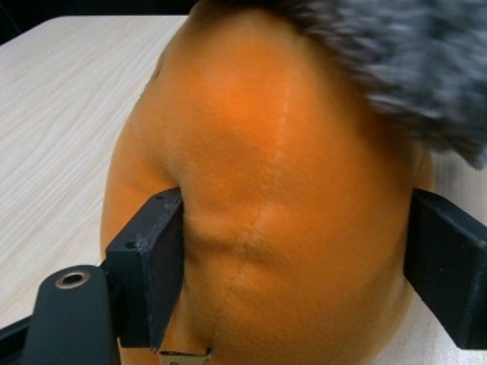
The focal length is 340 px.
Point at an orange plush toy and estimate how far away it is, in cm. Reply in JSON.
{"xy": [258, 128], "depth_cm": 7.1}
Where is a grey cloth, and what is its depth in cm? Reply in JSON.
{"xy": [442, 85], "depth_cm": 6.6}
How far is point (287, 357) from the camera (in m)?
0.077
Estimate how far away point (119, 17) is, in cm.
47.4
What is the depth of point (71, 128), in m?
0.291
